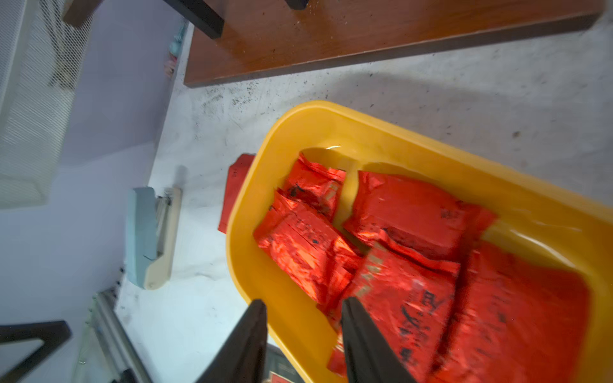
Question: In which direction, left or right, would the plain yellow storage box at pixel (x=531, y=233) travel across the frame if it were taken away from the middle?
Answer: right

Question: Annotating this image, I draw a line starting at the red pouch at pixel (x=426, y=220) and ending at the gripper. Does it head left or right?
Answer: left

Question: To put the plain yellow storage box at pixel (x=531, y=233) dead centre, is aiming the camera a bit more to the left the correct fix?
Answer: no

